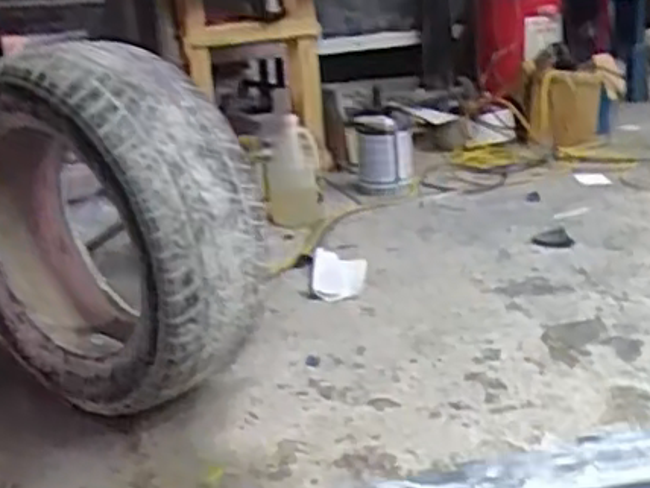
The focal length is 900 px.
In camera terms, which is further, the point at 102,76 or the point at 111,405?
the point at 111,405

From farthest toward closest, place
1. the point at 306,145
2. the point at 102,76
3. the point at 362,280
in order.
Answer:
the point at 306,145 → the point at 362,280 → the point at 102,76

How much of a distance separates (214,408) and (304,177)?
1056 millimetres

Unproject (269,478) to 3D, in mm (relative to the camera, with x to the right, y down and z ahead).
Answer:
(-83, 350, 1346)

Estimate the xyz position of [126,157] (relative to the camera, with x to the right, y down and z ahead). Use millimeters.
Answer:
(-275, -120, 1267)

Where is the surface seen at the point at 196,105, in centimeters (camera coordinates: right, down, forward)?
(-19.5, -21.1, 138.3)

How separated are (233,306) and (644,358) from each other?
75.0 cm

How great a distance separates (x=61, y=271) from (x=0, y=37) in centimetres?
112.3

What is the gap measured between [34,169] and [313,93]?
137.2cm

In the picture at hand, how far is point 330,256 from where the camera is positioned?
220.2 centimetres

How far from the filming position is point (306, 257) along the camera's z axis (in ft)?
7.422

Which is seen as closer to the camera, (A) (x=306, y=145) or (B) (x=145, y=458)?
(B) (x=145, y=458)

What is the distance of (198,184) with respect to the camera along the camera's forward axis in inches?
52.61

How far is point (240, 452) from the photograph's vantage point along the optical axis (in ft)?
4.674

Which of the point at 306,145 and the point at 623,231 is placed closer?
the point at 623,231

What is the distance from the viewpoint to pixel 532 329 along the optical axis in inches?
71.01

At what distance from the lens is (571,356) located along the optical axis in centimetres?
161.9

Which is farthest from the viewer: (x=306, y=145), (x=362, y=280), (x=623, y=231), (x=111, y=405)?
(x=306, y=145)

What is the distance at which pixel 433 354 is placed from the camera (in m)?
1.705

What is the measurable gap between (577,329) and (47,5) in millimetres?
1754

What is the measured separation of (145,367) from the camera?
141.1cm

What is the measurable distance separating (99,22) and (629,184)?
1640 millimetres

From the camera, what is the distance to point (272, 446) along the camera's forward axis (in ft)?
4.688
